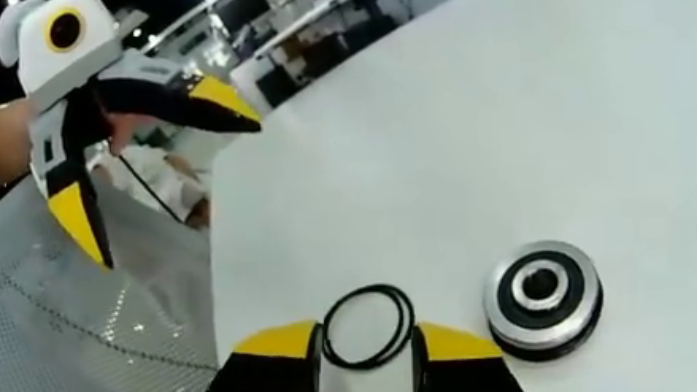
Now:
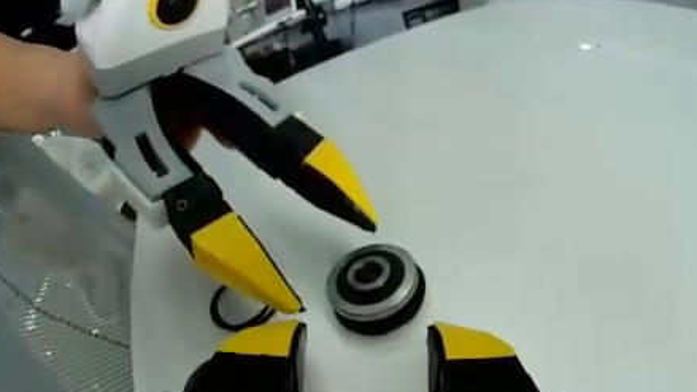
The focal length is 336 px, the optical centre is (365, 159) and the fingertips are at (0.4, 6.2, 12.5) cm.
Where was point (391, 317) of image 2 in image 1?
[566, 342]
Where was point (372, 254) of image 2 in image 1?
[540, 258]
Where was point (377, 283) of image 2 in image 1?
[552, 299]
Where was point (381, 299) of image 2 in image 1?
[559, 320]
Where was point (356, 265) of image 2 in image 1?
[523, 273]
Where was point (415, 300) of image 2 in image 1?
[594, 314]
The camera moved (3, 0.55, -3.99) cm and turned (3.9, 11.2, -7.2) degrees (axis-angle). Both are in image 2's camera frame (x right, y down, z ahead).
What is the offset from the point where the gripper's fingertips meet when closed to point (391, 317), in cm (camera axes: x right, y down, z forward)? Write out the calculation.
Same point in image 1: (566, 342)
Lens distortion: too large to triangulate
Estimated depth: about 12.9 cm
Right of the camera: about 1.1 cm
Down from the camera: about 6.6 cm
From the fingertips = (right, down, depth) - fingertips = (1.1, 6.6, 12.9) - (0.4, 6.2, 12.5) = (0.7, 0.4, 0.4) cm
Is that point where the fingertips would close? yes
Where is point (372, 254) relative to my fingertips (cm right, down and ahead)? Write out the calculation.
Same point in image 1: (540, 258)
Lens distortion: too large to triangulate
Estimated depth: about 15.3 cm
Right of the camera: about 0.3 cm
Down from the camera: about 4.5 cm
From the fingertips = (right, down, depth) - fingertips = (0.3, 4.5, 15.3) - (0.4, 6.2, 12.5) = (-0.1, -1.7, 2.8) cm
Is that point where the fingertips would close? no
